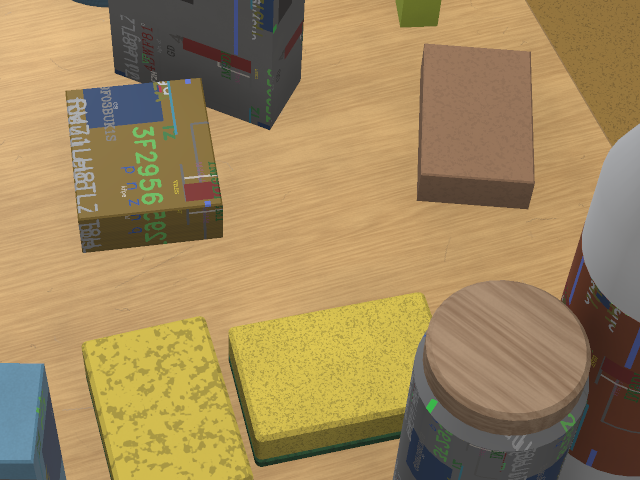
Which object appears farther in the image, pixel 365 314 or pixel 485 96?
pixel 485 96

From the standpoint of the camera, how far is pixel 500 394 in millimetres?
546

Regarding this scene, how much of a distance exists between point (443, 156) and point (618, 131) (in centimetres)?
93.2

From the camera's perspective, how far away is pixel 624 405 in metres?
0.601

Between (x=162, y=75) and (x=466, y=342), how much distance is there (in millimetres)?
308

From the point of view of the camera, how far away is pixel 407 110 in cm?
81.5

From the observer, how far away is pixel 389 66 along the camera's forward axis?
83.4 centimetres

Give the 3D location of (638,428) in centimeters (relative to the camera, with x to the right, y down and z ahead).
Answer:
(12.9, 7.6, 61.1)

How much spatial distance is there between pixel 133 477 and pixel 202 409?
4.4cm

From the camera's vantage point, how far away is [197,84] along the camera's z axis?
2.564ft

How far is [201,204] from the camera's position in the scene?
0.735 metres

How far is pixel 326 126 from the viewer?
2.643 feet

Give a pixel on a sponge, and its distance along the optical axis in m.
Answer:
(327,377), 0.682 m

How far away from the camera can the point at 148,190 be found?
0.739m

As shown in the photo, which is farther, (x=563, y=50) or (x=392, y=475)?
(x=563, y=50)

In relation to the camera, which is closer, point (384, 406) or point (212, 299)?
point (384, 406)

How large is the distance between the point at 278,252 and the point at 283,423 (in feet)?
0.379

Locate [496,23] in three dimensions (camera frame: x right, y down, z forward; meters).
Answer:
(0.100, -0.123, 0.857)

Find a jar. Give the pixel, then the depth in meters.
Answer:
[495, 387], 0.548 meters
